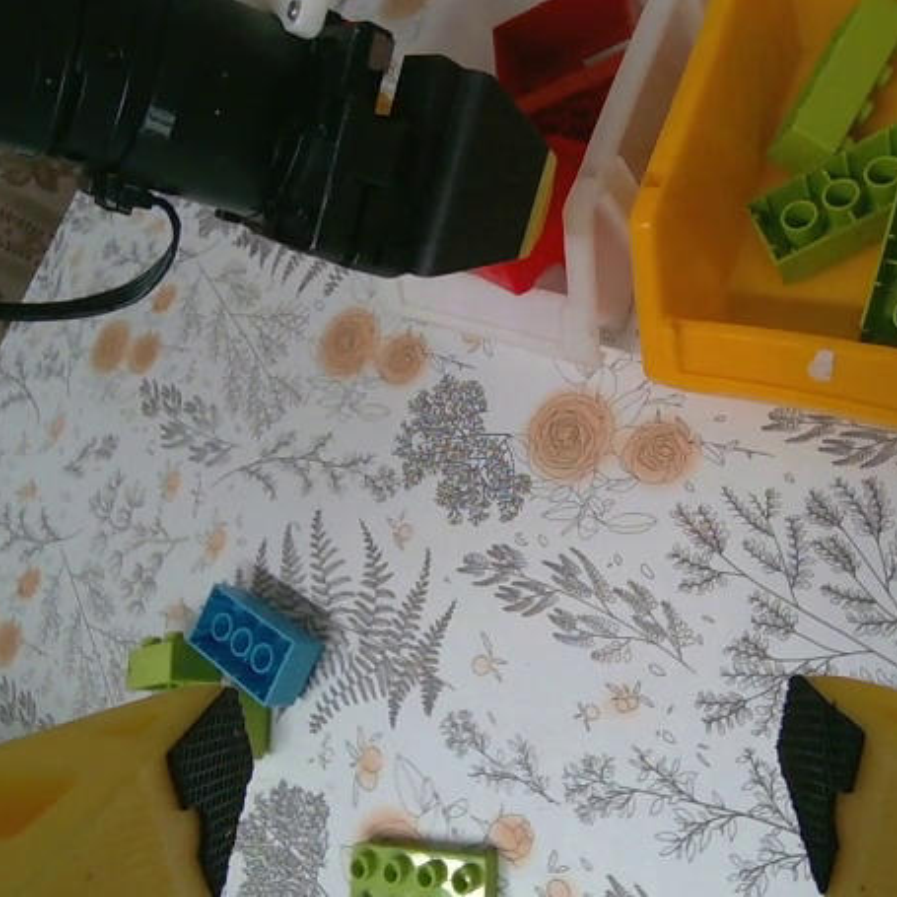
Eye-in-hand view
Question: Judging by the image, how wide do you think the lime green brick at (834, 103) is? Report lengths in cm. Round it. Answer in JSON.
Answer: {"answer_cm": 2}

Question: depth from camera for the blue lego at (243, 635)
Report lengths in cm. Round it. Answer in JSON.
Answer: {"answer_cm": 36}

